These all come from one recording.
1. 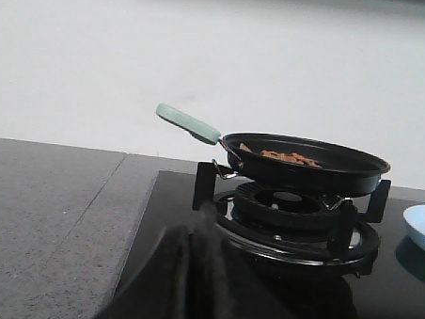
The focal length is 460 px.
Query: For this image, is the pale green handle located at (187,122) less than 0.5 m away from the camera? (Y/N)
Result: Y
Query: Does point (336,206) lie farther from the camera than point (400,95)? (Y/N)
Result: N
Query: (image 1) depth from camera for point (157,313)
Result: about 0.076 m
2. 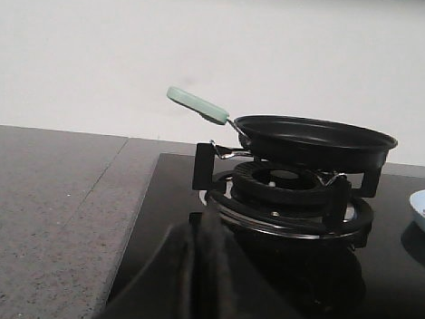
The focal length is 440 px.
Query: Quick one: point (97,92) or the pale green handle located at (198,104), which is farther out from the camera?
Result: point (97,92)
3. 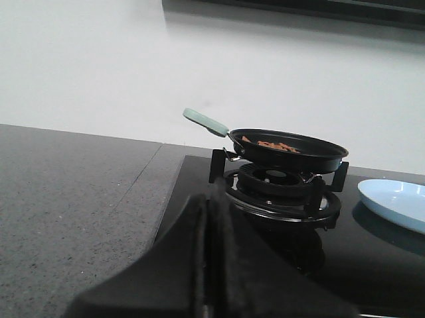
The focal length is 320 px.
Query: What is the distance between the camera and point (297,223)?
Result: about 0.407 m
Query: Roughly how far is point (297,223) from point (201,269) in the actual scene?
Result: about 0.354 m
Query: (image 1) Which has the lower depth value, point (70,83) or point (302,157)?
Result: point (302,157)
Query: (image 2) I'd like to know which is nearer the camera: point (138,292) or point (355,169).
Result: point (138,292)
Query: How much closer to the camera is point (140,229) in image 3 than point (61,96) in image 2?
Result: 0.375 m
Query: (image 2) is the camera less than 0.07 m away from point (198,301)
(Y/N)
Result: N
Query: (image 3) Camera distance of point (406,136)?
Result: about 0.744 m
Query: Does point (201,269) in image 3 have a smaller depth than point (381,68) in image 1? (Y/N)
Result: Y
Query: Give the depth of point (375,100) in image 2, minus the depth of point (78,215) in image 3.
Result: 0.363 m
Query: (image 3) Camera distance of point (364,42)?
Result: about 0.696 m
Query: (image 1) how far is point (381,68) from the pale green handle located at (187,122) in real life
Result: about 0.438 m
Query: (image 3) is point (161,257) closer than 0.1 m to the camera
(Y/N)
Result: Y
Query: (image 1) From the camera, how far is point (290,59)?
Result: about 0.720 m
